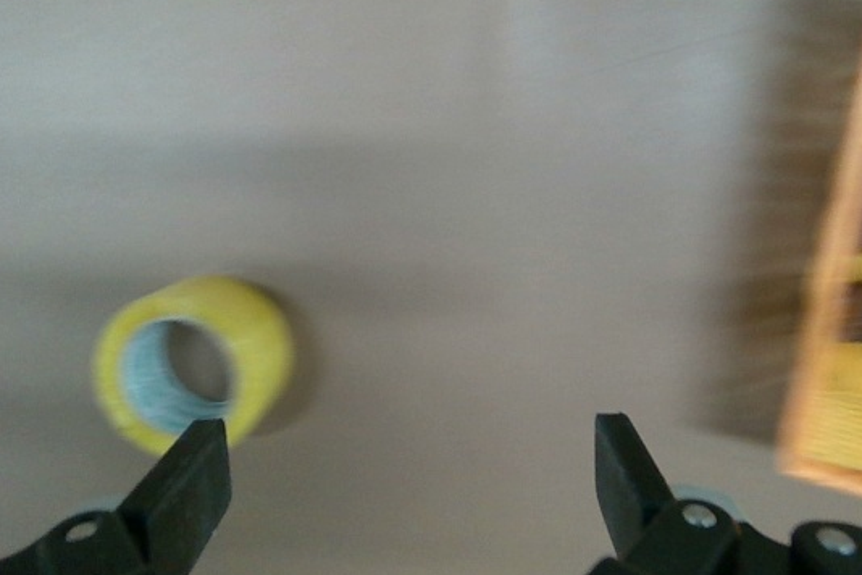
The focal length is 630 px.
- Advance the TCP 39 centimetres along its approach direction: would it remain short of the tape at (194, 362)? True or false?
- false
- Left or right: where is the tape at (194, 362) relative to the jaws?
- left
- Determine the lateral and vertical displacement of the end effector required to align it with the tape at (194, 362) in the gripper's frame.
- 16.7 centimetres left; 8.4 centimetres down
